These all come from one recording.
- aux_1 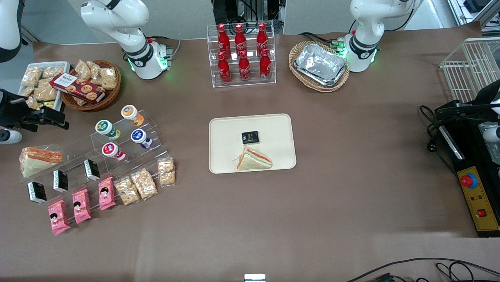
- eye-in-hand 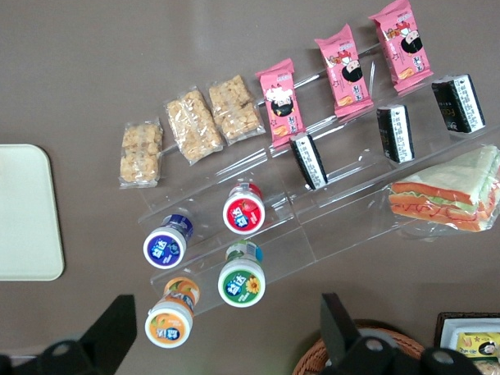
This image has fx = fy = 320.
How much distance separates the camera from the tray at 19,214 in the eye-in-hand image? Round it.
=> around 60 centimetres
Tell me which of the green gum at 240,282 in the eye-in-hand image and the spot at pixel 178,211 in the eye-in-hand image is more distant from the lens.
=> the spot at pixel 178,211 in the eye-in-hand image
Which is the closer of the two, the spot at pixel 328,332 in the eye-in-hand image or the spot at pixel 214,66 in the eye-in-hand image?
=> the spot at pixel 328,332 in the eye-in-hand image
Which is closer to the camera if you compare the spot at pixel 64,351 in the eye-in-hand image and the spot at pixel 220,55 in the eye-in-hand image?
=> the spot at pixel 64,351 in the eye-in-hand image
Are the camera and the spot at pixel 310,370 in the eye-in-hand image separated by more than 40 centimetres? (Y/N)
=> Y
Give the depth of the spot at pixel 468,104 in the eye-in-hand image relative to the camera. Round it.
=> around 40 centimetres
